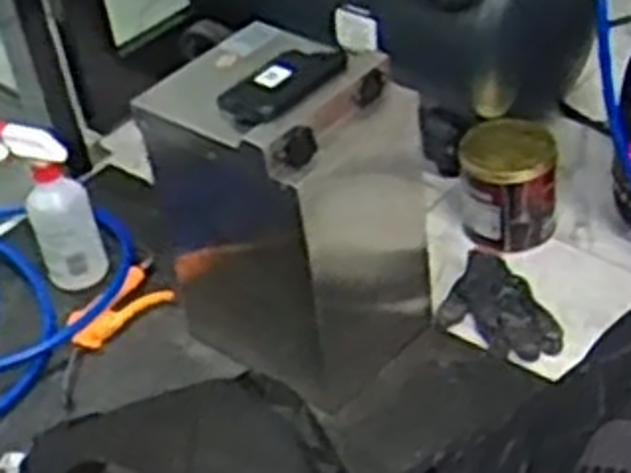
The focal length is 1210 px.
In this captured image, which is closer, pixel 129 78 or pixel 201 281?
pixel 201 281

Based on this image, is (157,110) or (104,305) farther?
(104,305)

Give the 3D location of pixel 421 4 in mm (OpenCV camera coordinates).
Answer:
(127, -275, 1467)

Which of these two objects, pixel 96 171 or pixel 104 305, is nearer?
pixel 104 305

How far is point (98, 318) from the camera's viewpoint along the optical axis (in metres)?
1.421

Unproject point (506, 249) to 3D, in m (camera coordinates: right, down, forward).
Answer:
(0.232, 0.016, 1.464)

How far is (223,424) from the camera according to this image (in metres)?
1.083

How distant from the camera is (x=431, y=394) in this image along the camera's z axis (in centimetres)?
127.8

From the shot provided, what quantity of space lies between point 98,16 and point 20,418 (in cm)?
59.8

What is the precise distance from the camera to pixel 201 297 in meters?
1.406

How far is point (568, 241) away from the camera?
145.7 centimetres

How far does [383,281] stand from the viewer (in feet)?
4.694

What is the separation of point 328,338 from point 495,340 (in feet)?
0.604

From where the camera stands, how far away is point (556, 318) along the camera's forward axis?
1.365m

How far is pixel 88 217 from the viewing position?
1.468 metres

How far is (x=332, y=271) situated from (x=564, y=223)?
0.947ft

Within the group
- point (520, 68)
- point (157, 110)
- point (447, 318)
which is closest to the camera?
point (157, 110)

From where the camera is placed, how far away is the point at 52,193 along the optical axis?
1441 millimetres

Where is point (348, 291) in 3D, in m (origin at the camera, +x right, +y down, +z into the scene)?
(0.039, 0.064, 1.430)

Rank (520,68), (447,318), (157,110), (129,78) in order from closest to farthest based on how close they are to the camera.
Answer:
(157,110), (447,318), (520,68), (129,78)

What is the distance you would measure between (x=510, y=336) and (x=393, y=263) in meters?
0.184

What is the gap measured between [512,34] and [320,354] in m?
0.482

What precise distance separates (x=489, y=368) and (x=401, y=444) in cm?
14.0
